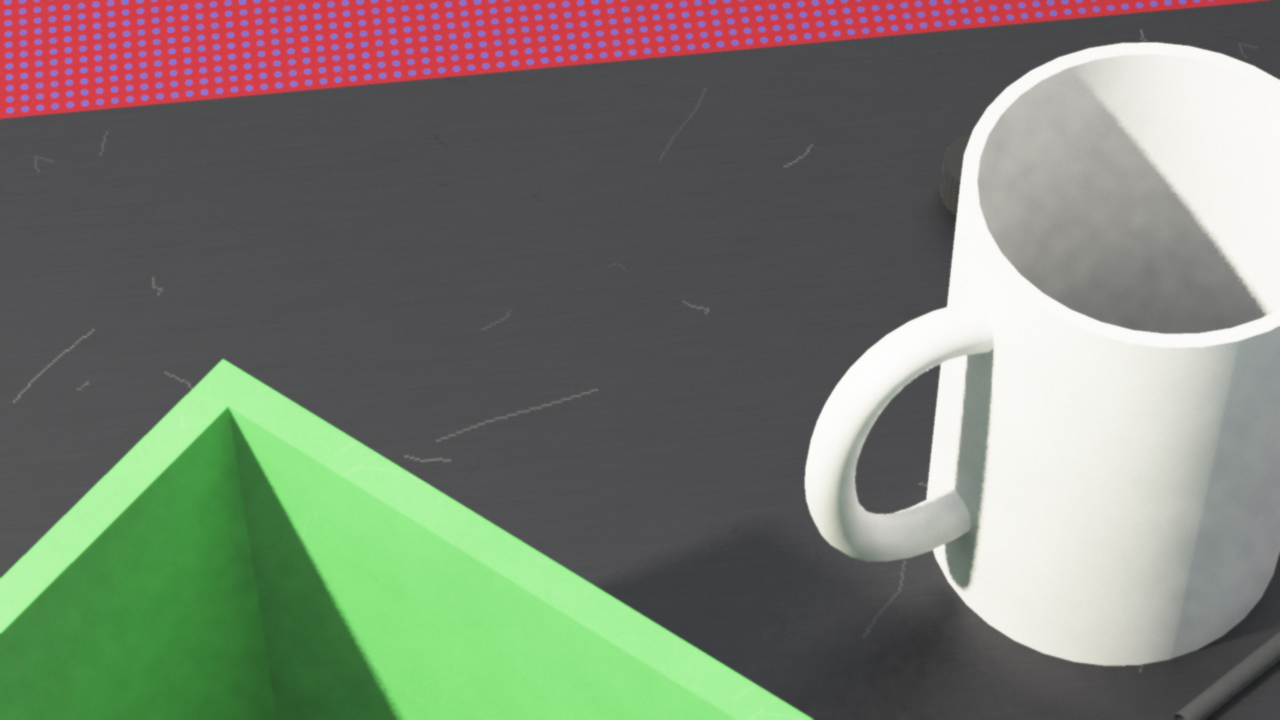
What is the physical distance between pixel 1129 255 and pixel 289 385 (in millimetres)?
189

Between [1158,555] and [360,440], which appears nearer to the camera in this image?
[1158,555]

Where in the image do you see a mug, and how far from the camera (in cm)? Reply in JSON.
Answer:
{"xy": [1076, 416], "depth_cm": 69.0}

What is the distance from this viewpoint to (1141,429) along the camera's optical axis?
2.256ft

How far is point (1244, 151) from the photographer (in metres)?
0.72

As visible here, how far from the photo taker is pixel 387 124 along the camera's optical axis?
2.779ft

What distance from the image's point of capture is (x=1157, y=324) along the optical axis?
778mm

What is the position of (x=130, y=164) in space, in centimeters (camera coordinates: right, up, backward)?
(-12.0, 4.6, -84.0)

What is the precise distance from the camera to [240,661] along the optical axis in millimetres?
703

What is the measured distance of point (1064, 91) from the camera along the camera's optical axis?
2.347 ft

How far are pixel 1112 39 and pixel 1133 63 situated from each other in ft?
0.50

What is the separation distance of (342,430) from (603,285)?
7.1 centimetres

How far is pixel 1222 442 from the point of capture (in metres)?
0.69

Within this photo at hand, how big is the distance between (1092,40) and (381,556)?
0.948ft

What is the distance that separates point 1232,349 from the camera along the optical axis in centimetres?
66.9

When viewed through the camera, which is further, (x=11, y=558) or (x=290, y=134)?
(x=290, y=134)

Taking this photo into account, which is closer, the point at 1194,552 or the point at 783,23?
the point at 1194,552

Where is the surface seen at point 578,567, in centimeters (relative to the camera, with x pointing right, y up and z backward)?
(-1.3, -4.5, -76.9)
